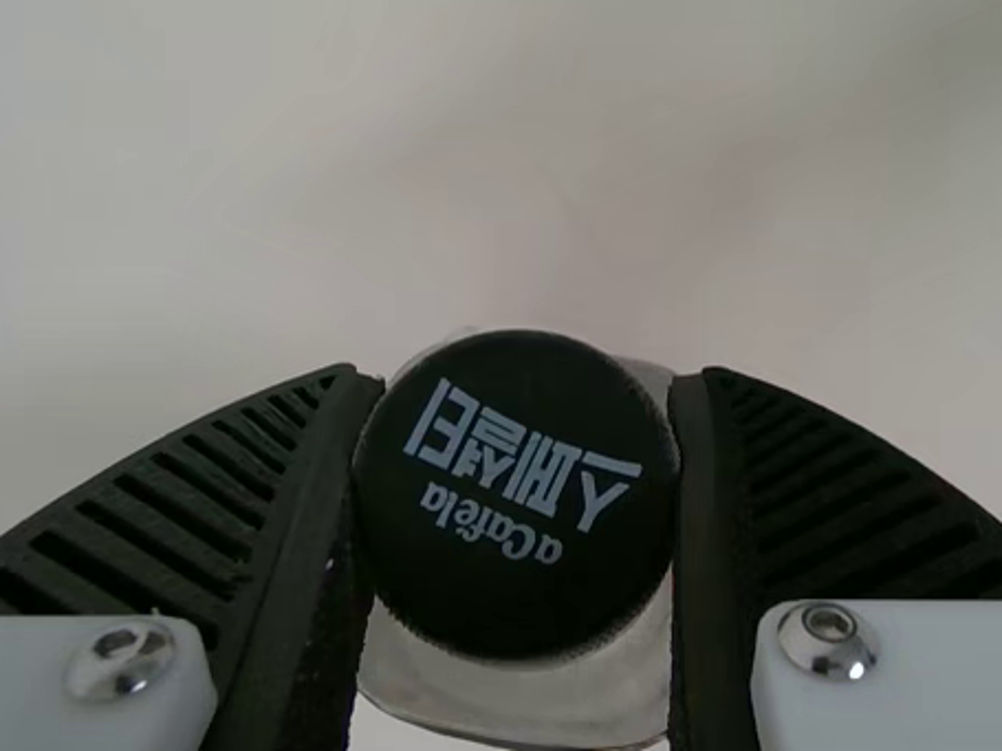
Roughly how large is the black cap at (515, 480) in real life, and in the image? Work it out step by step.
Actual span ≈ 3.8 cm
Endpoints: (515, 331), (515, 659)
Span in pixels = 659 − 331 = 328 px
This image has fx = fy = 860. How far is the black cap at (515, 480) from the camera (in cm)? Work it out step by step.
Distance from the camera = focal length × actual span / span in pixels = 860 × 3.8 / 328 = 10.0 cm
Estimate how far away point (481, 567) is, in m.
0.098
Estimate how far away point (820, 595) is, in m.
0.081
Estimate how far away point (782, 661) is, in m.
0.066
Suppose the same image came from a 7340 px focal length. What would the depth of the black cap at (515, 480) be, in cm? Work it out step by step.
Distance from the camera = focal length × actual span / span in pixels = 7340 × 3.8 / 328 = 85.0 cm
